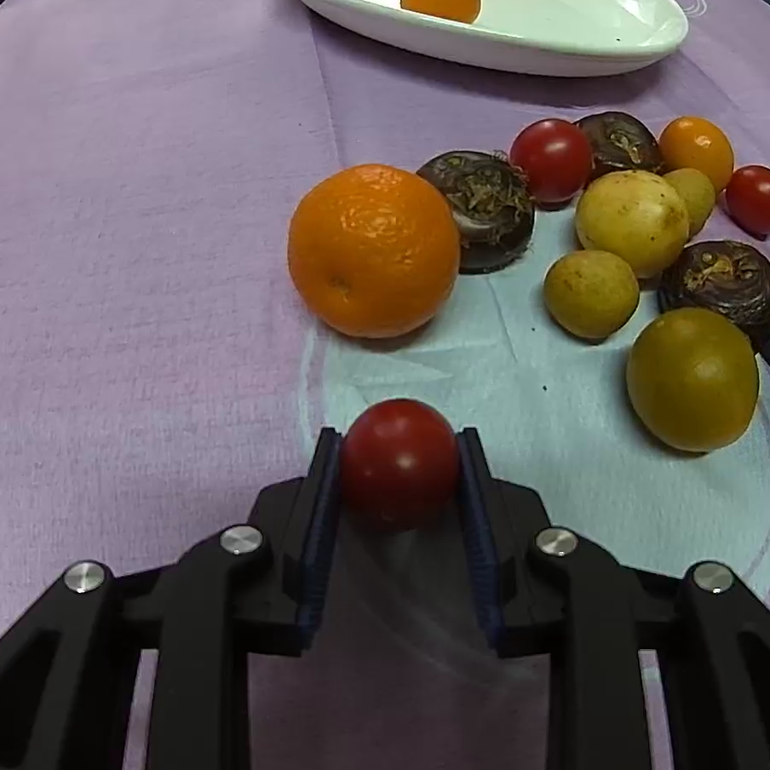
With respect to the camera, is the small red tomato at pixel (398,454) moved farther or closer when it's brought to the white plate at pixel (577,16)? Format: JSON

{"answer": "farther"}

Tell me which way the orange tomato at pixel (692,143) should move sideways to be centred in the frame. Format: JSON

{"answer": "left"}

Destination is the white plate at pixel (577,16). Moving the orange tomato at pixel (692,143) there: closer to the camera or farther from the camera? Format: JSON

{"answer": "farther"}

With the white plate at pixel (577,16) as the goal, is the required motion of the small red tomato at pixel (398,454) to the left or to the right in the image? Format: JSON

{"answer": "right"}

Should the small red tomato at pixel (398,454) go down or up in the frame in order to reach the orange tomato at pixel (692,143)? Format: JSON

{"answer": "up"}

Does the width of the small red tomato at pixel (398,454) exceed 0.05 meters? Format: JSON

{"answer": false}

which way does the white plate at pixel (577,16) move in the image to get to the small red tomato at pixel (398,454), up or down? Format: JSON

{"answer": "down"}

